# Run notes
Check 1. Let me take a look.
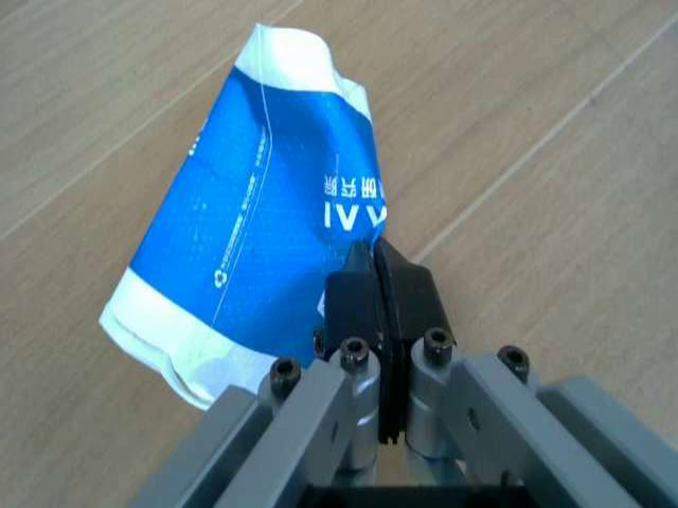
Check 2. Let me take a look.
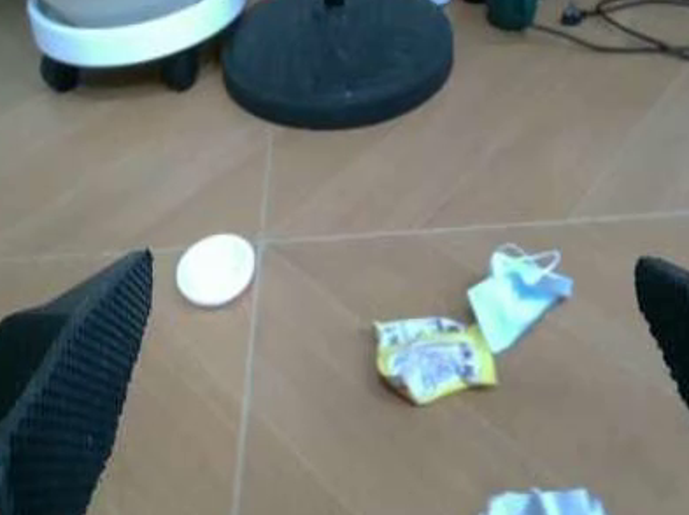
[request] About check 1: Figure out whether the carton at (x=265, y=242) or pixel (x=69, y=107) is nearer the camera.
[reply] the carton at (x=265, y=242)
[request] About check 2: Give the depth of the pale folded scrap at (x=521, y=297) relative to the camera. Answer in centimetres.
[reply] ~60.3 centimetres
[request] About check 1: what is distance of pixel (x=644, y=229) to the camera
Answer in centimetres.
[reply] ~13.7 centimetres
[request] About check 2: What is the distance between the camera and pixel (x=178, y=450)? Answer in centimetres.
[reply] ~54.0 centimetres
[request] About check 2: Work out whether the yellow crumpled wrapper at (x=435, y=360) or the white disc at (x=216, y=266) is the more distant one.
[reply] the white disc
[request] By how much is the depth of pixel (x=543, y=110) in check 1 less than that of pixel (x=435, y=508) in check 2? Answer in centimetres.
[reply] 33.7 centimetres
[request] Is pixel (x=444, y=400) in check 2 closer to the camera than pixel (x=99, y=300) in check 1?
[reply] nope
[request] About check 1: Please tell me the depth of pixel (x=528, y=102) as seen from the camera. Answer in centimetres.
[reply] ~16.1 centimetres
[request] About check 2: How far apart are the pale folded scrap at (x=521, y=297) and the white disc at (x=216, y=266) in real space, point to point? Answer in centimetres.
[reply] ~35.1 centimetres
